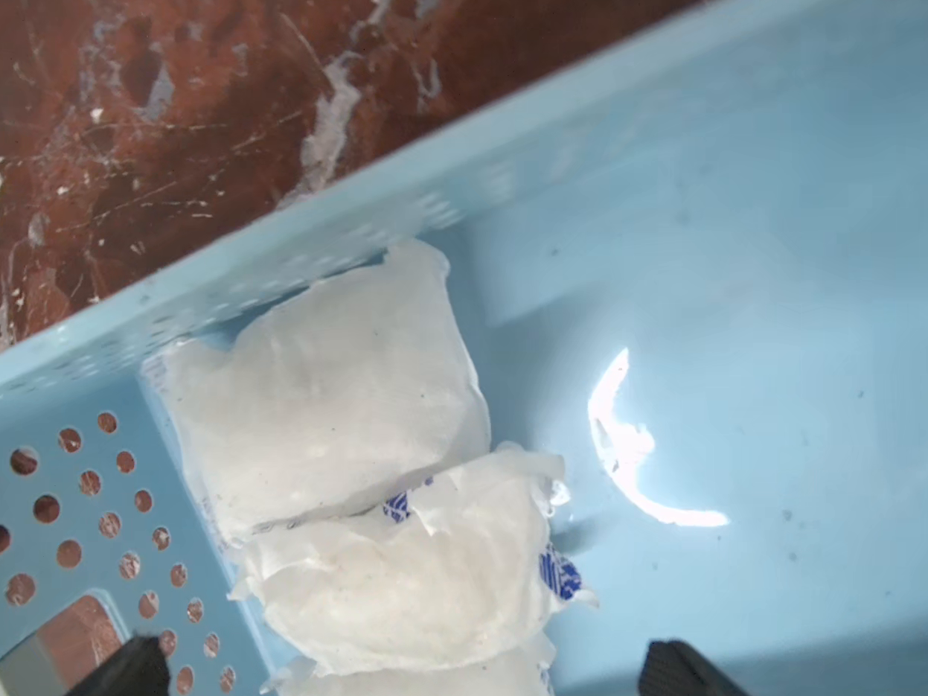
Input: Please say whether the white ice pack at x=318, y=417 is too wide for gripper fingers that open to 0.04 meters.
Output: Yes
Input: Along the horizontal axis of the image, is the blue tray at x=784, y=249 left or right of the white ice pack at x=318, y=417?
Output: right
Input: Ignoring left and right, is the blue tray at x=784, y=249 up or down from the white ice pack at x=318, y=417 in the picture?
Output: up
